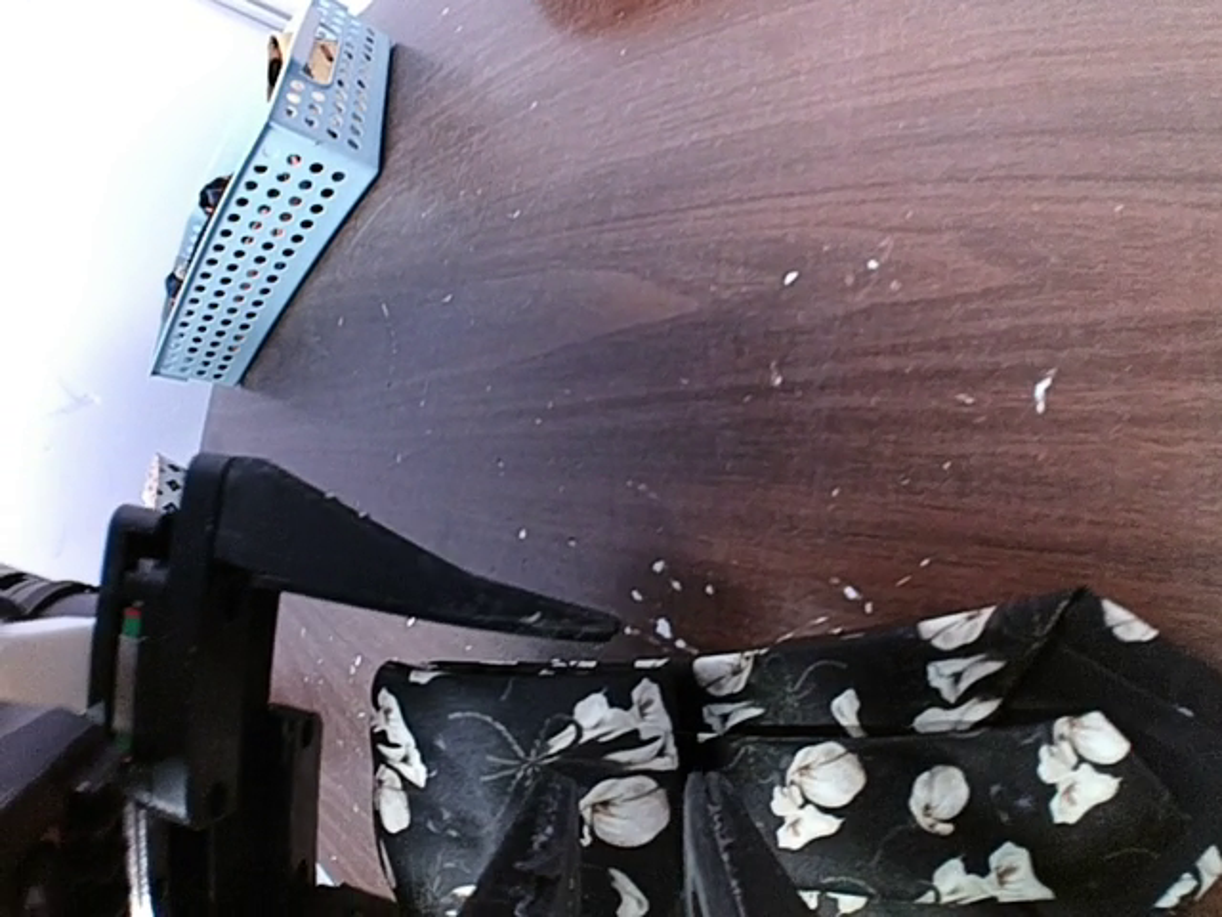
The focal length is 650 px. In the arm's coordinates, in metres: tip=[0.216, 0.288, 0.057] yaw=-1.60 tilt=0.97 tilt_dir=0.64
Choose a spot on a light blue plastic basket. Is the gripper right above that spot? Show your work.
Light blue plastic basket: pixel (312, 163)
Going straight down, the gripper lands at: (770, 759)
Error right in the picture ≈ -0.239 m
Error up in the picture ≈ 0.288 m
Picture right, in the arm's axes = (cos(yaw), sin(yaw)) = (cos(-1.60), sin(-1.60)) = (-0.029, -1.000)
Picture up, in the arm's axes = (-sin(yaw), cos(yaw)) = (1.000, -0.029)
Move = error right × picture right + error up × picture up = -0.239 × (-0.029, -1.000) + 0.288 × (1.000, -0.029) = (0.295, 0.231) m
New position = tip + move = (0.216, 0.288) + (0.295, 0.231) = (0.511, 0.519) m
Length of the move = √(0.295² + 0.231²) = 0.375 m
Lined up (within 0.02 m)? 0.375 ≥ 0.02, so no
